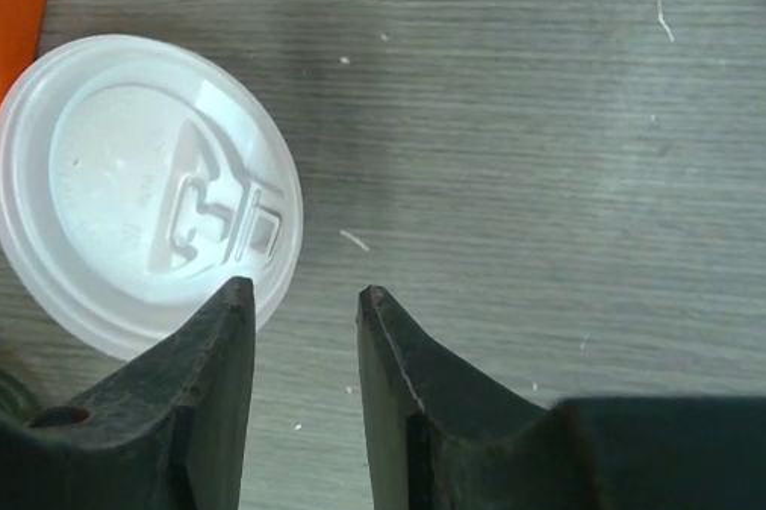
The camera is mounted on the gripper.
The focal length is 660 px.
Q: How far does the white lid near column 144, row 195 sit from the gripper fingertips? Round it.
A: 0.06 m from the fingertips.
